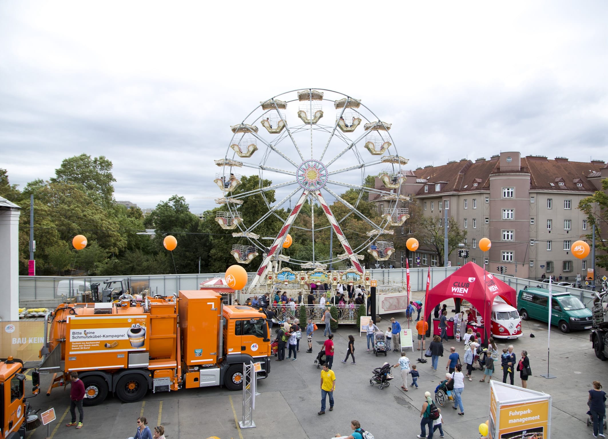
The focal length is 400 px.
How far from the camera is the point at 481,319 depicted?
59.8ft

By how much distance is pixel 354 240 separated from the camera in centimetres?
4800

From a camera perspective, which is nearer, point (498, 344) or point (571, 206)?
point (498, 344)

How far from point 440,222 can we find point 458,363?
37881mm

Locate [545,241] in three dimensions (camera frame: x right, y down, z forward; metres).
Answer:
(25.36, 2.32, 42.19)

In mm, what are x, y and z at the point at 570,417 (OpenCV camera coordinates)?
(7197, 5349, 10828)

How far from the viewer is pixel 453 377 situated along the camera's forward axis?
11.1 m

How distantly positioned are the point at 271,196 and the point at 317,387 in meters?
28.5

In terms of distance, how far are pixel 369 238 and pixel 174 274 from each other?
13915mm

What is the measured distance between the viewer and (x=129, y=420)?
10.5 metres

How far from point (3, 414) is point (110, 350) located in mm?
3263

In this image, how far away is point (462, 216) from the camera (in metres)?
48.5

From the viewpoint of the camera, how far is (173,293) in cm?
2844

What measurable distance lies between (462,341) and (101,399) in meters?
14.7

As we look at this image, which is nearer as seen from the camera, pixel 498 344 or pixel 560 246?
pixel 498 344

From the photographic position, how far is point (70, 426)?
10.1 meters

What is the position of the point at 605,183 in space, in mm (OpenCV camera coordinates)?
(22526, -2692, 29969)

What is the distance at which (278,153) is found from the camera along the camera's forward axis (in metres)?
24.5

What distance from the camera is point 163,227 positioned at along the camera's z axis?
4709 centimetres

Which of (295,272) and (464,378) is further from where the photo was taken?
(295,272)

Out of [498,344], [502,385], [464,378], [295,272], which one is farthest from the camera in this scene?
[295,272]

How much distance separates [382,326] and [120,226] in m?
36.8

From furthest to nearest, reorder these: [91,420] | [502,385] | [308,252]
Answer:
[308,252]
[91,420]
[502,385]
